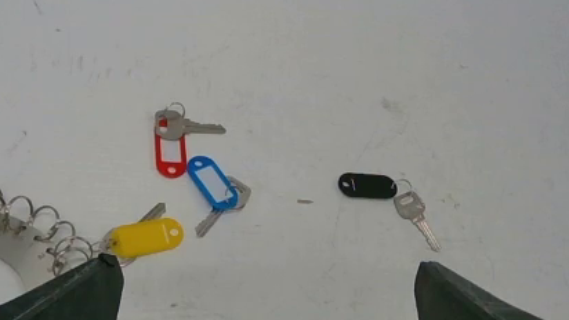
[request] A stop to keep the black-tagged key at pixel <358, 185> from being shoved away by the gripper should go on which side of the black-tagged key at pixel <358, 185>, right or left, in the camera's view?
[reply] right
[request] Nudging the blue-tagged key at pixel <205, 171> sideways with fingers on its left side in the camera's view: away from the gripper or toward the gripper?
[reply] toward the gripper
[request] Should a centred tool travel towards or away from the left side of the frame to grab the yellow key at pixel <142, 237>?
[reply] towards
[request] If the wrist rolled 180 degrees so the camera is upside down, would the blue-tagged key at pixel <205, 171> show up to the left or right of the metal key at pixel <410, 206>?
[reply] right
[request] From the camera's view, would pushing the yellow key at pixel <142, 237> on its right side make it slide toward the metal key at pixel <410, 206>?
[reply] no
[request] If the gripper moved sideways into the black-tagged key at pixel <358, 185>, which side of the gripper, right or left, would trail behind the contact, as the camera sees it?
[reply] left
